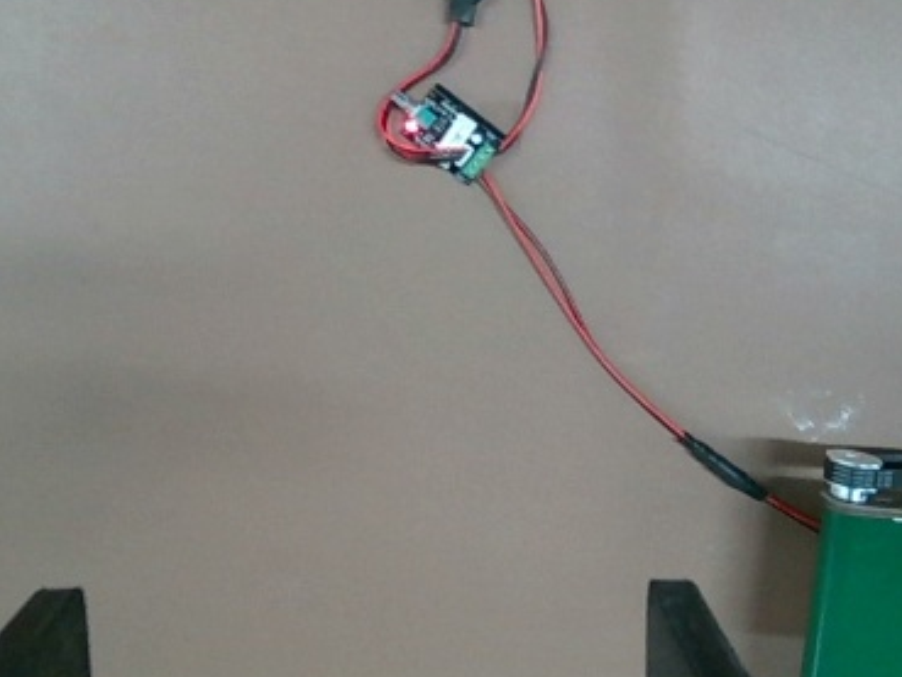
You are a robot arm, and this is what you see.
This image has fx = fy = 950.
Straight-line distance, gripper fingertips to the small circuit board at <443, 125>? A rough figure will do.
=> around 384mm
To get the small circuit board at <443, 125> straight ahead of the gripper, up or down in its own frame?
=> up
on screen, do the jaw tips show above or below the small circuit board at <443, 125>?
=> below
